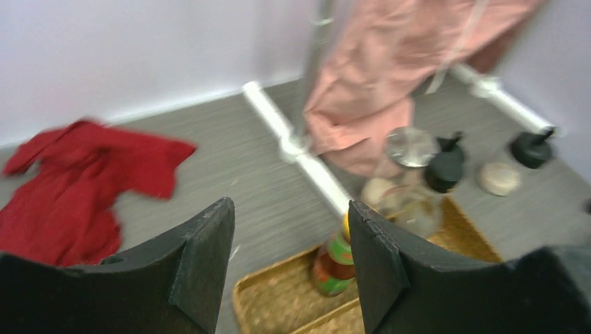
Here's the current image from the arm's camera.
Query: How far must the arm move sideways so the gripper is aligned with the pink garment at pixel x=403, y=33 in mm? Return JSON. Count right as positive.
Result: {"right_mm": 135}
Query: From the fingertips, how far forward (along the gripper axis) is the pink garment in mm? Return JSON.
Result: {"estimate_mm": 283}
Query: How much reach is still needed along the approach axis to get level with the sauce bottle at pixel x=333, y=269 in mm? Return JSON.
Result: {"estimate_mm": 48}
